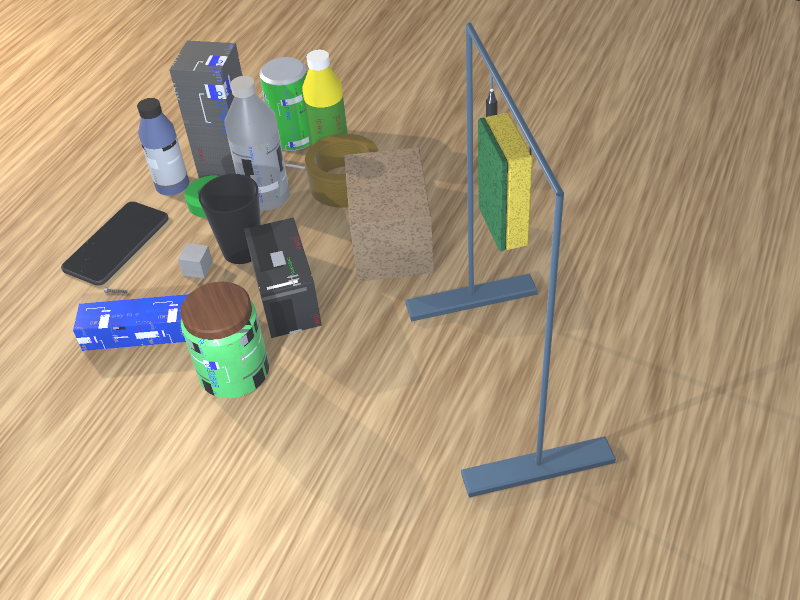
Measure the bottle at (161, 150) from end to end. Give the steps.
Actual span ≈ 14.3 cm
Opposite edges: (146, 98), (175, 194)
Apparent span = √((175 − 146)² + (194 − 98)²) = 100 px
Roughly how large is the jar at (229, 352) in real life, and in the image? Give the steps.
Actual span ≈ 13.3 cm
Opposite edges: (207, 284), (244, 394)
Apparent span = √((244 − 207)² + (394 − 284)²) = 116 px
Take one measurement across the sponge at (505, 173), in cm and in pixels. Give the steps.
Actual span ≈ 12.0 cm
Opposite edges: (505, 113), (505, 249)
Apparent span = 249 − 113 = 136 px
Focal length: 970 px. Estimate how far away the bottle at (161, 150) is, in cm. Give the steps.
Depth = focal length × actual span / apparent span = 970 × 14.3 / 100 = 138.7 cm
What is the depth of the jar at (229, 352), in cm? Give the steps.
Depth = focal length × actual span / apparent span = 970 × 13.3 / 116 = 111.2 cm
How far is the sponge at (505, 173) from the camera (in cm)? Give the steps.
Depth = focal length × actual span / apparent span = 970 × 12.0 / 136 = 85.6 cm
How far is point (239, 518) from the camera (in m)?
1.001
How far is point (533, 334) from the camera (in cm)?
114.9
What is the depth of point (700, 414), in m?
1.056
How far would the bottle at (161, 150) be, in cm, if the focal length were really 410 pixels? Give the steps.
Depth = focal length × actual span / apparent span = 410 × 14.3 / 100 = 58.6 cm
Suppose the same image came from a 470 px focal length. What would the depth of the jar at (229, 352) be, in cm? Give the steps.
Depth = focal length × actual span / apparent span = 470 × 13.3 / 116 = 53.9 cm
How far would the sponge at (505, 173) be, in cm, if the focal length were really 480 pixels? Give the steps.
Depth = focal length × actual span / apparent span = 480 × 12.0 / 136 = 42.4 cm
